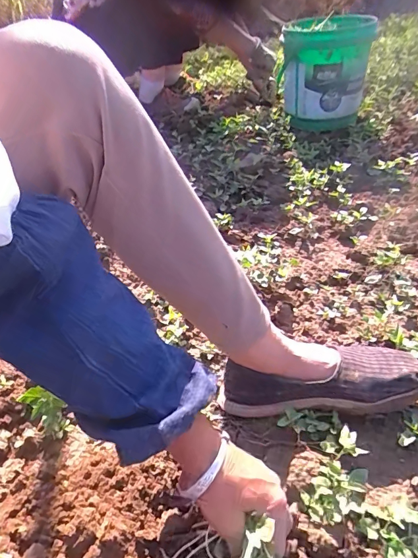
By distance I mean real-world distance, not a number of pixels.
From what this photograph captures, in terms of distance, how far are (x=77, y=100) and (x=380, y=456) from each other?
1.543 feet

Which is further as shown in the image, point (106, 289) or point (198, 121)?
point (198, 121)

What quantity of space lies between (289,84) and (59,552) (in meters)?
1.146

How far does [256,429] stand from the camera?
1.514ft

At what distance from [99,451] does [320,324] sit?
36.3 cm

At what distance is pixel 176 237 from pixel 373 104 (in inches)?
41.47

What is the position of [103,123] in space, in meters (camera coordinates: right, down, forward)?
(-0.084, -0.123, 0.303)

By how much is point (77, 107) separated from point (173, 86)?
4.457ft

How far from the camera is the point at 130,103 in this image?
12.79 inches

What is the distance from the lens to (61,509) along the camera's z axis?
425 mm

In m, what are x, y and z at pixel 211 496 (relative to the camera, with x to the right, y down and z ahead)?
(0.002, 0.179, 0.312)

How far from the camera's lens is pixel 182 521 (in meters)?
0.409

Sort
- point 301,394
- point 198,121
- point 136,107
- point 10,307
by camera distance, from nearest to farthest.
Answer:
point 10,307 < point 136,107 < point 301,394 < point 198,121

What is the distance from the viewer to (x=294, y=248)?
749 mm

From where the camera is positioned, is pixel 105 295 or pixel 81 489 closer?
pixel 105 295

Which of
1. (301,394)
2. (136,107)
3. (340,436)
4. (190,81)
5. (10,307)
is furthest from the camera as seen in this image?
(190,81)

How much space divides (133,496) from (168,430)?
202mm

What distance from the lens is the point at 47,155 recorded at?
0.985 feet

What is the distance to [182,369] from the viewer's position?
0.324 meters

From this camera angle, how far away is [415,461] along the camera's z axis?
42.6 cm

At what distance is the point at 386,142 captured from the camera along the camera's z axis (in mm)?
1021

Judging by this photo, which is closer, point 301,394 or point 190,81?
point 301,394

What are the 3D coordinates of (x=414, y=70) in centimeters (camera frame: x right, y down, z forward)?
(75.8, -77.0, 140.4)
